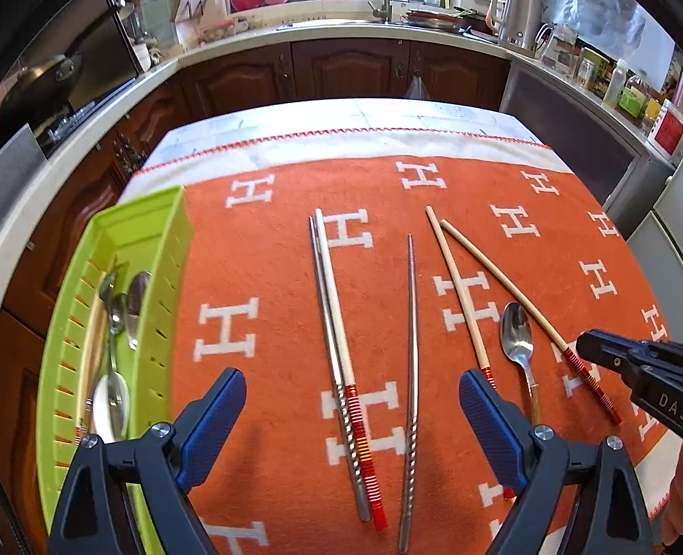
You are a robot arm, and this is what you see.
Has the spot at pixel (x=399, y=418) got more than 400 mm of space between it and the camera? no
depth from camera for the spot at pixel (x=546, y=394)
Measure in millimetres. 149 mm
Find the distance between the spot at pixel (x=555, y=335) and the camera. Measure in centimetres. 17.0 cm
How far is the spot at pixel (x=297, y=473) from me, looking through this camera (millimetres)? 131 mm
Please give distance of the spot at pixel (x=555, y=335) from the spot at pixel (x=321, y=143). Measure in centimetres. 31.2 cm
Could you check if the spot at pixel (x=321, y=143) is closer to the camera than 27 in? yes
